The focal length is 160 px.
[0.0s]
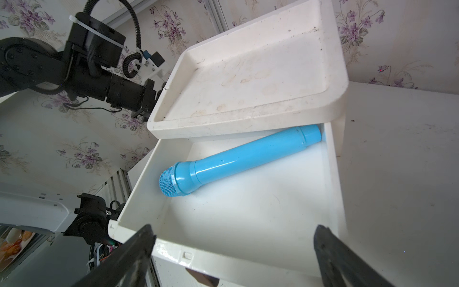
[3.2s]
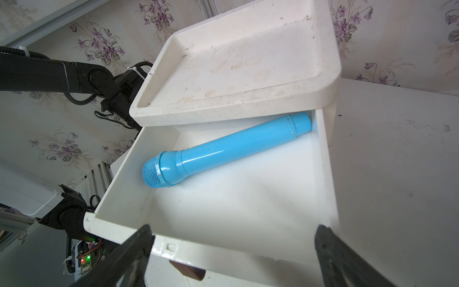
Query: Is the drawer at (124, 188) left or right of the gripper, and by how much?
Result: Left by 141 millimetres
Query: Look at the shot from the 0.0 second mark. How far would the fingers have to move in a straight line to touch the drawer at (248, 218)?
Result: 106 millimetres
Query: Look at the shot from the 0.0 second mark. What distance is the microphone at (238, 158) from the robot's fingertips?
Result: 128 millimetres
